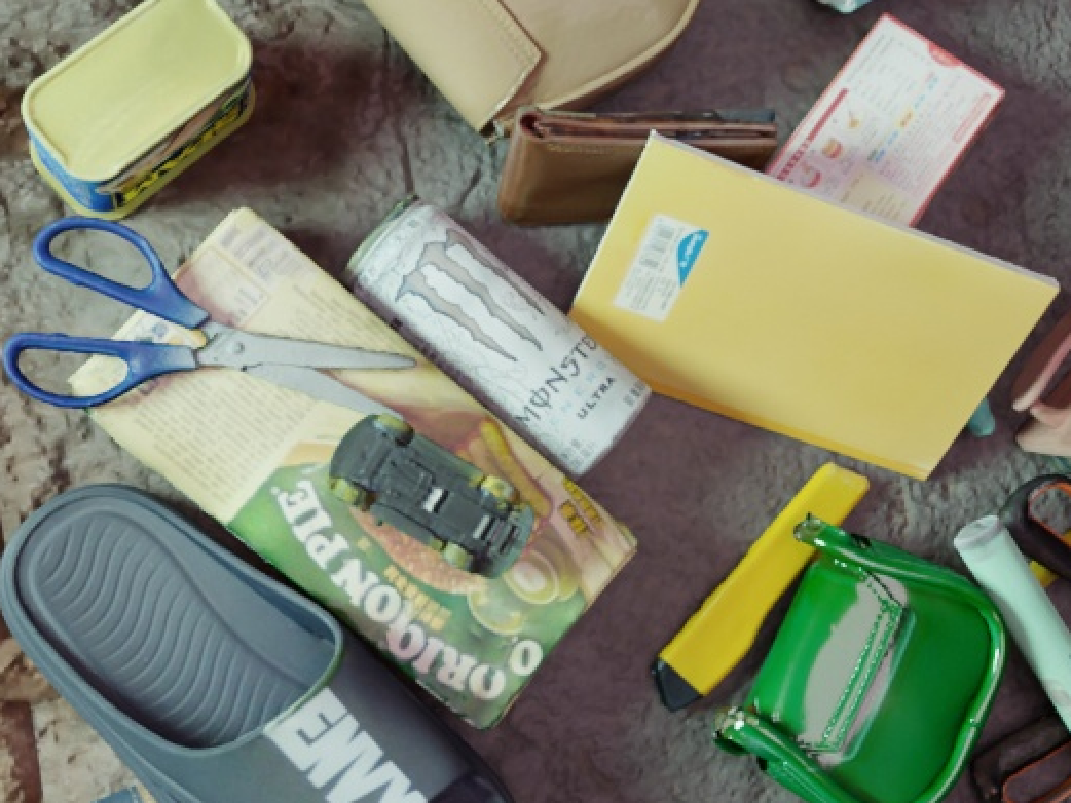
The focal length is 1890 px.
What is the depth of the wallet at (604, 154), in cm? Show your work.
Endpoints: (503, 159), (771, 159)
Actual size ≈ 12.7 cm
Size in the image = 771 - 503 = 268 px
Depth = focal length · actual size / size in the image = 1890 · 12.7 / 268 = 89.6 cm
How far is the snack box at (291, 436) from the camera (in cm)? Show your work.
Endpoints: (176, 278), (589, 609)
Actual size ≈ 24.1 cm
Size in the image = √((589 - 176)² + (609 - 278)²) = 529 px
Depth = focal length · actual size / size in the image = 1890 · 24.1 / 529 = 86.1 cm
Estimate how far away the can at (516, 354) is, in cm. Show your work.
Endpoints: (373, 229), (619, 438)
Actual size ≈ 15.1 cm
Size in the image = √((619 - 373)² + (438 - 229)²) = 323 px
Depth = focal length · actual size / size in the image = 1890 · 15.1 / 323 = 88.4 cm
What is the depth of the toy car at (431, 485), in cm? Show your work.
Endpoints: (340, 440), (522, 550)
Actual size ≈ 9.2 cm
Size in the image = √((522 - 340)² + (550 - 440)²) = 213 px
Depth = focal length · actual size / size in the image = 1890 · 9.2 / 213 = 81.6 cm
